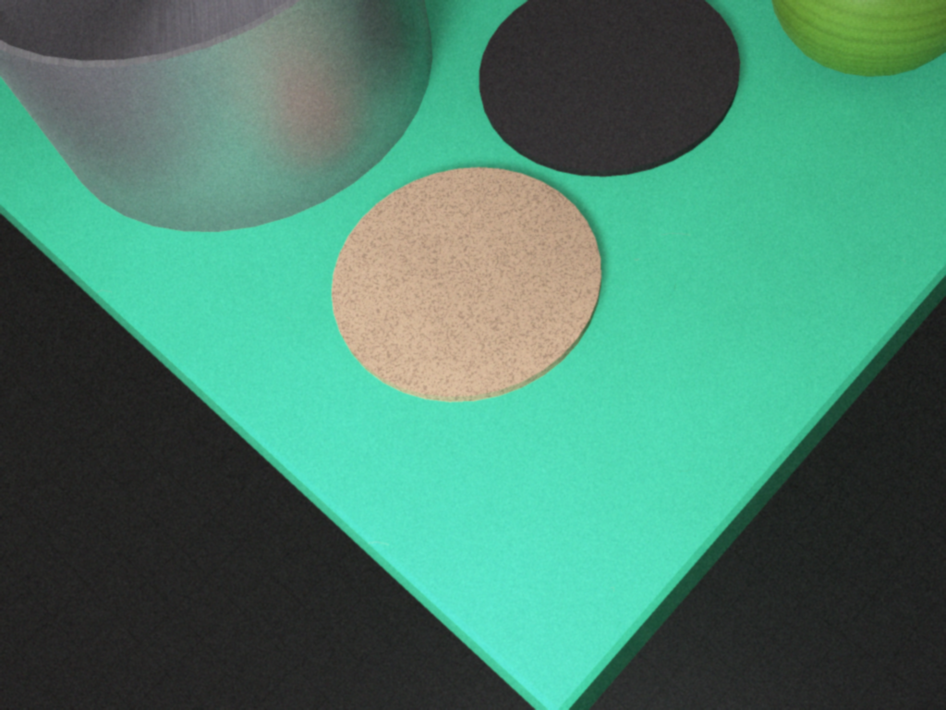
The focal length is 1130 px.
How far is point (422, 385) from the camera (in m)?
0.40
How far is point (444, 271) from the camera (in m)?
0.42
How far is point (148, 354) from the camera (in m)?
1.42
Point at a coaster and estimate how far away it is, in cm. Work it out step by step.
Position in the image: (466, 284)
Edges: (338, 327), (595, 242)
Apparent span = sqrt((595 - 338)^2 + (327 - 242)^2) = 271 px
Physical span: about 9.9 cm
Depth = focal length * physical span / apparent span = 1130 * 9.9 / 271 = 41.3 cm
